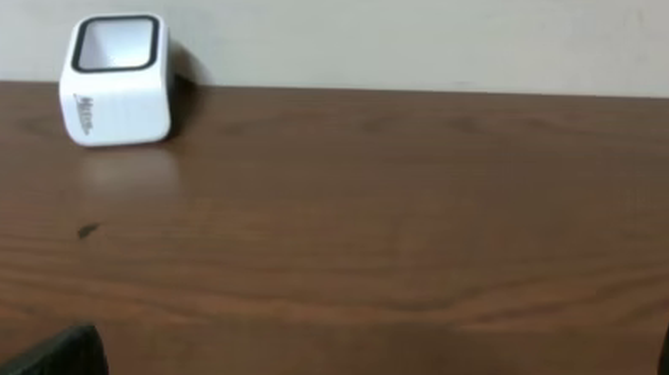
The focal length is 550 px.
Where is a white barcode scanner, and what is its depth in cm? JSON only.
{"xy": [116, 70], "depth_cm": 47.7}
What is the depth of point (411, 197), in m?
0.429
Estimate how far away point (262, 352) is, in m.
0.300
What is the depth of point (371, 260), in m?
0.365
